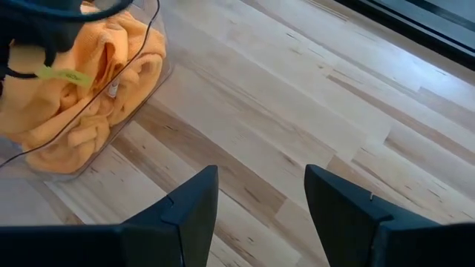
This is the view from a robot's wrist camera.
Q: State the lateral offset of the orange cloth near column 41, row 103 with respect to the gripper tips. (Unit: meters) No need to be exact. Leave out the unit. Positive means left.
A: +0.21
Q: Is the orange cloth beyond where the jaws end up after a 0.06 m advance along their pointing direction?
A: yes
